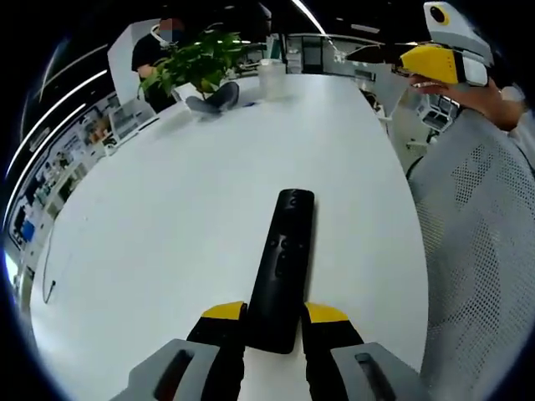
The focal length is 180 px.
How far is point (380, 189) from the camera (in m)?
0.193
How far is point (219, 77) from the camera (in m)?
0.394
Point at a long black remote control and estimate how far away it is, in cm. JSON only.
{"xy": [276, 304], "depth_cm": 10.5}
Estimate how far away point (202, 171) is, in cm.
25.0
